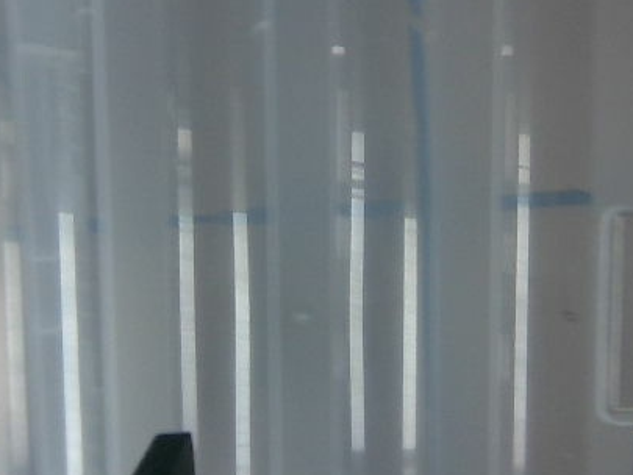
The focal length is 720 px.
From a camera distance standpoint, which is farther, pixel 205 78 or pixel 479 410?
pixel 479 410

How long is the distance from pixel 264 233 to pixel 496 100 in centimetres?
16.9

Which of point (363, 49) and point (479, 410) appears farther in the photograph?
point (479, 410)

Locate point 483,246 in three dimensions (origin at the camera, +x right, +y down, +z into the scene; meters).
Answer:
(0.108, 0.006, 0.462)

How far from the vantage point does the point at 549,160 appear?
1.492 feet

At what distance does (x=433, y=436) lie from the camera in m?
0.479

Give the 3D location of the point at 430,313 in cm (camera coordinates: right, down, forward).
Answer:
(7.4, 4.9, 46.7)

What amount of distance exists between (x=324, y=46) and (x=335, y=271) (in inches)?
5.56

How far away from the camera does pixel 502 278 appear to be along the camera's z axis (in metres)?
0.465

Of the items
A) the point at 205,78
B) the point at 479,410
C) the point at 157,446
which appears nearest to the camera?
the point at 157,446

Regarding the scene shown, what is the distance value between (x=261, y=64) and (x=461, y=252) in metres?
0.173

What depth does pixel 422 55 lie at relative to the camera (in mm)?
442

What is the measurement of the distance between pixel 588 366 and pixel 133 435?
296 millimetres

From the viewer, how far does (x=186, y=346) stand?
0.465 meters

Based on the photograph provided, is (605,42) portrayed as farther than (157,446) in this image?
Yes

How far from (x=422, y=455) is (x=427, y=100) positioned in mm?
231

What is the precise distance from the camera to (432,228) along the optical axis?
1.506ft

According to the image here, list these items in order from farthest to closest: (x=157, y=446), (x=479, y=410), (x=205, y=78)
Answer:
1. (x=479, y=410)
2. (x=205, y=78)
3. (x=157, y=446)

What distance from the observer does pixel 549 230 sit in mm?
461

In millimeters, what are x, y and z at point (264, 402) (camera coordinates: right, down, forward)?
(-32, 104, 472)

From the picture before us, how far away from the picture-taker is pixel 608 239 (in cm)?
46.4

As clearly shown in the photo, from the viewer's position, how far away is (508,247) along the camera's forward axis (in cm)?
46.2

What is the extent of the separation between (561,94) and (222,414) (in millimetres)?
297
